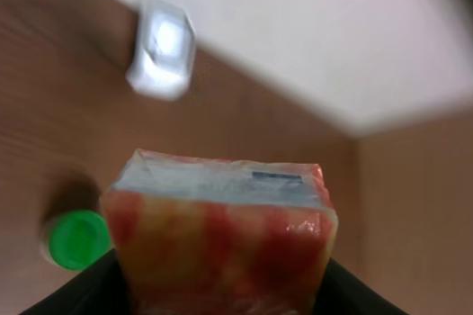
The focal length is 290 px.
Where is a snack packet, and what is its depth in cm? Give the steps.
Position in the image: (222, 225)
Endpoints: (111, 232), (335, 232)
Apparent size = 335 - 111 = 224 px
Real size ≈ 5.1 cm
Distance from the camera = focal length × real size / apparent size = 290 × 5.1 / 224 = 6.6 cm
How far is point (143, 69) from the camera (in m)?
0.45
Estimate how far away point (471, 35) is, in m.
0.55
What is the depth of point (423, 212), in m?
0.81
